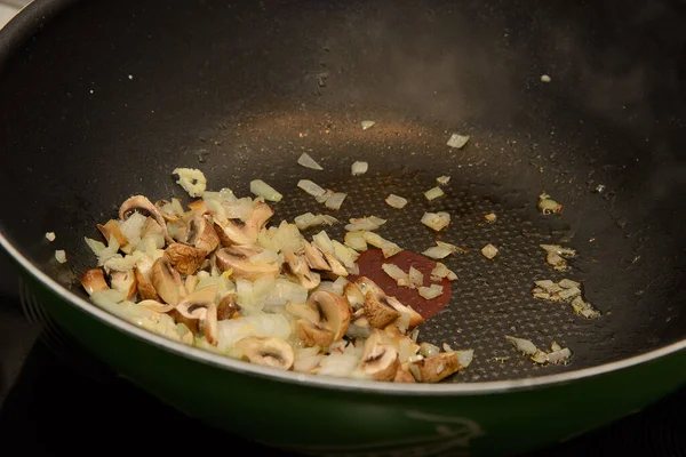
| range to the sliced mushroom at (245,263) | 589 mm |
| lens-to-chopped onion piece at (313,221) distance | 641 mm |
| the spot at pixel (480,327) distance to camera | 591 mm |
